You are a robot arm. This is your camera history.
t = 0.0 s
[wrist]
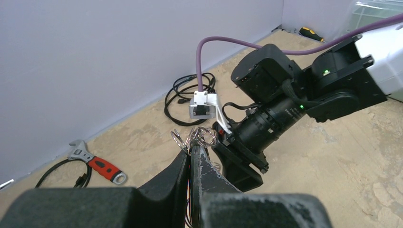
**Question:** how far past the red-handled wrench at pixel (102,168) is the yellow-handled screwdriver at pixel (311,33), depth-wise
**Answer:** ~27.2 cm

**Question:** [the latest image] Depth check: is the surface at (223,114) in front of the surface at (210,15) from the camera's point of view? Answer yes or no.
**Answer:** yes

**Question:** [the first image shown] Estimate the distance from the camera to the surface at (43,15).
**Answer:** ~45.5 cm

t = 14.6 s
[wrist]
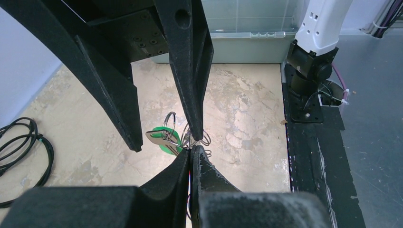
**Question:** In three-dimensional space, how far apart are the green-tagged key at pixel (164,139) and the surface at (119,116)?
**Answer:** ~4.3 cm

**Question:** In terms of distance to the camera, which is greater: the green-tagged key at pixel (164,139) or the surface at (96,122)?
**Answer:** the surface at (96,122)

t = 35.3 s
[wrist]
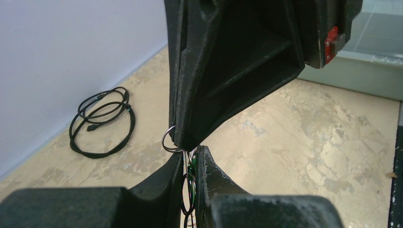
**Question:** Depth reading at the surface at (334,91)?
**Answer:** ~51.3 cm

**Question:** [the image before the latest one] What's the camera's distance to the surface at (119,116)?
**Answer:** ~13.5 cm

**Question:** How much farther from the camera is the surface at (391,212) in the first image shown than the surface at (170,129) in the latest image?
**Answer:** 24.3 cm

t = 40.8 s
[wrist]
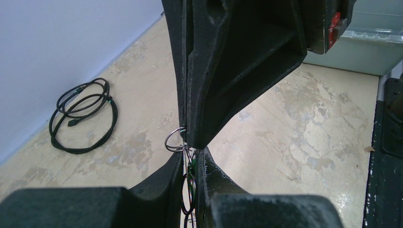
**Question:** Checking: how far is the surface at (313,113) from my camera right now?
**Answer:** ~44.3 cm

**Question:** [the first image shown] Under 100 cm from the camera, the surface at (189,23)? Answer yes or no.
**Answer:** yes

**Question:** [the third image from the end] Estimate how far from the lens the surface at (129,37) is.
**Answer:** ~14.9 cm

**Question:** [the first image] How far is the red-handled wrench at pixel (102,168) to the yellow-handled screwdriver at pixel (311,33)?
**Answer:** ~87.2 cm

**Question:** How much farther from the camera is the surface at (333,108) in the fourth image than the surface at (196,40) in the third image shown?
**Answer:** 36.5 cm

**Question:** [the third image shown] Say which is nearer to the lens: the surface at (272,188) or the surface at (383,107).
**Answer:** the surface at (272,188)

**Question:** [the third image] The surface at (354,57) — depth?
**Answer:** ~42.7 cm

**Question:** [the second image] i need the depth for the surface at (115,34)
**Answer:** ~14.3 cm

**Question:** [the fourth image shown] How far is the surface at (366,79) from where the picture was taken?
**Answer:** ~47.5 cm

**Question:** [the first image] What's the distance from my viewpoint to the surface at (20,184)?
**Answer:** ~56.5 cm

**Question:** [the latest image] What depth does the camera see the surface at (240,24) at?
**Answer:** ~8.7 cm

